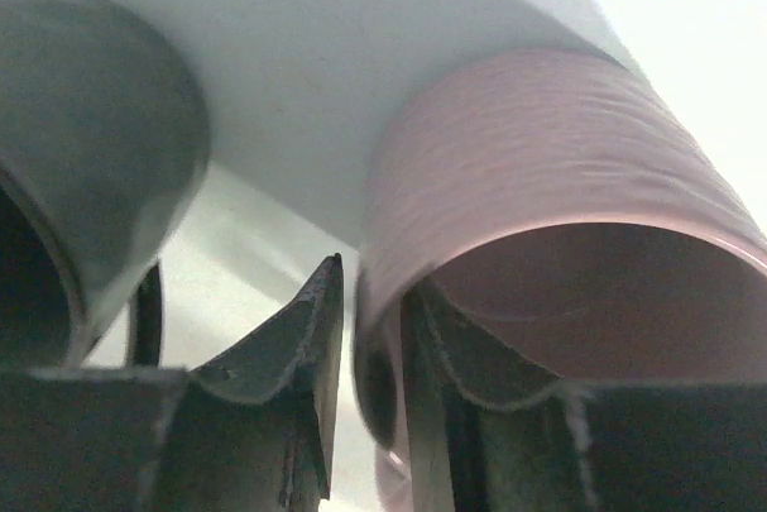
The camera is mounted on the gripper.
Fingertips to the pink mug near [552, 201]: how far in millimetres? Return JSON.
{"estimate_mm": 67}

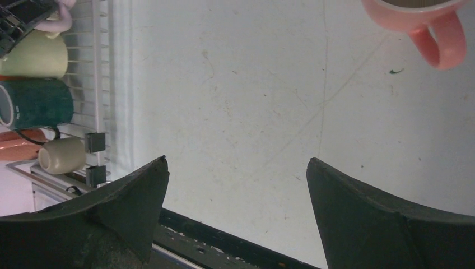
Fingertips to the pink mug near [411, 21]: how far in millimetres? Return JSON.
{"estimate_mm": 156}

